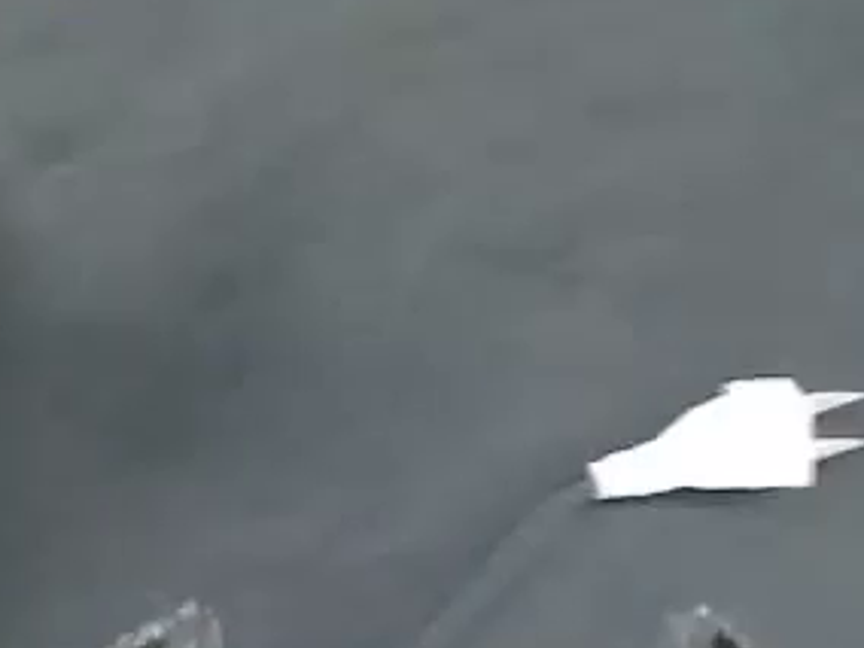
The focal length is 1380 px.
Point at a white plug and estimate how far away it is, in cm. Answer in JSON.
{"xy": [749, 439], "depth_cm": 31.1}
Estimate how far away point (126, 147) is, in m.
0.29
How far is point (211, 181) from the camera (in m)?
0.29
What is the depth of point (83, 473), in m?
0.29
